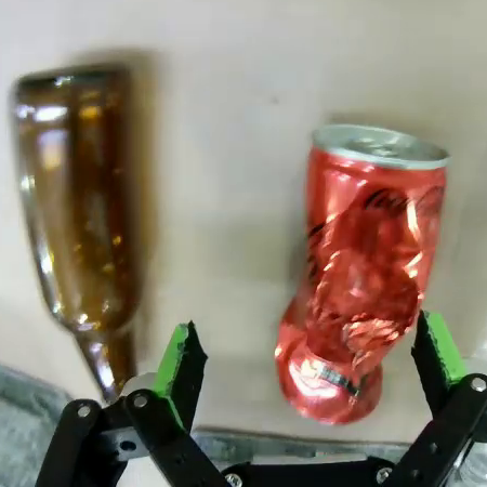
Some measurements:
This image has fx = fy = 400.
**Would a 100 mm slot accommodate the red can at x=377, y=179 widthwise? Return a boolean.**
True

